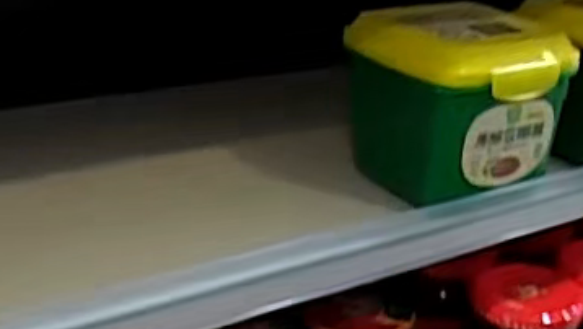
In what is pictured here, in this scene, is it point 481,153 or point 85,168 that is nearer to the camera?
point 481,153

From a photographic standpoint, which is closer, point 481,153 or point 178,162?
point 481,153

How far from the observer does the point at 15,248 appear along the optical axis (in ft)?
1.48

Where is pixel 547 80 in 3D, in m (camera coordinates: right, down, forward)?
(0.122, -0.040, 0.435)

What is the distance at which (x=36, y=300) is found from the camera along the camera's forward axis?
0.42 m

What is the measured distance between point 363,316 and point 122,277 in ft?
0.51

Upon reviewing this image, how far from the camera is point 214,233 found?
472mm

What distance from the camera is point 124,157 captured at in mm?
525

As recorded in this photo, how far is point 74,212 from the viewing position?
48.3cm

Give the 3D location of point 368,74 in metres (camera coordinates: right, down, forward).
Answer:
(0.039, -0.045, 0.467)

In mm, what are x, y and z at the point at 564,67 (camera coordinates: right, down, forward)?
(134, -48, 446)

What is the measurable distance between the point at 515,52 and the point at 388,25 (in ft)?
0.21

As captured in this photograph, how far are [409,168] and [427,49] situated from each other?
5.9cm

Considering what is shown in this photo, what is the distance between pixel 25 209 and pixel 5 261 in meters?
0.05

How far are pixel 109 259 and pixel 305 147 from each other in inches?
4.96

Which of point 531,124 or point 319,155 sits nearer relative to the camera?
point 531,124

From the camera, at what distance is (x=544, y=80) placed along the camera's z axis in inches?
17.06

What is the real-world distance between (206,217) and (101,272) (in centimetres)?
6.7

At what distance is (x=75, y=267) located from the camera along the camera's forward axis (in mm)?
439

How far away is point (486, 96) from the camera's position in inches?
16.71

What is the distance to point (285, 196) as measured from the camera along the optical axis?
491 mm
